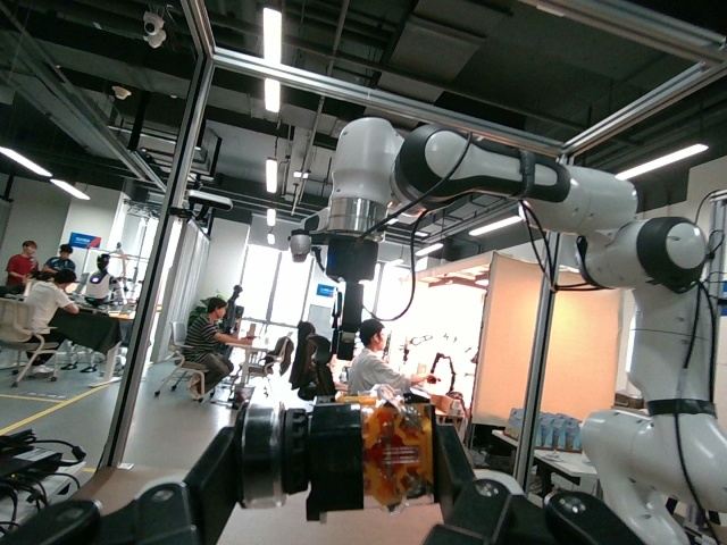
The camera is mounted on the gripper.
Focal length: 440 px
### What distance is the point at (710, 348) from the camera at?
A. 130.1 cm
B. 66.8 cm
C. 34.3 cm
B. 66.8 cm

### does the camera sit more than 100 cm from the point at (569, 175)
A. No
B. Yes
A. No

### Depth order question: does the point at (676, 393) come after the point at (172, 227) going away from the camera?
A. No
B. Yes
A. No

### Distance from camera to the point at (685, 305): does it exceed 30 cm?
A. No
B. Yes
B. Yes

